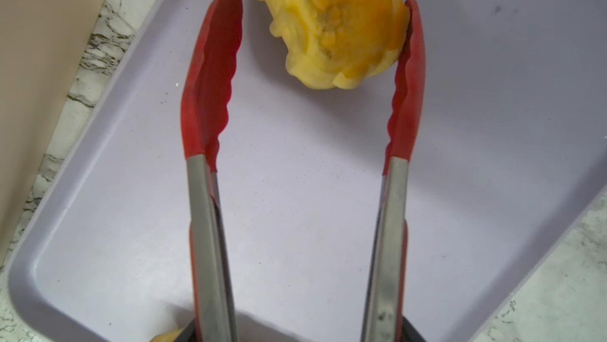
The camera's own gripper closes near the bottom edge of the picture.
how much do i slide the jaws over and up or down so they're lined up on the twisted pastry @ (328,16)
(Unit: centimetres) 1.4 cm to the right; 8.9 cm up
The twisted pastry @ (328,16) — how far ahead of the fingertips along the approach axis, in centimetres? 7.6 cm
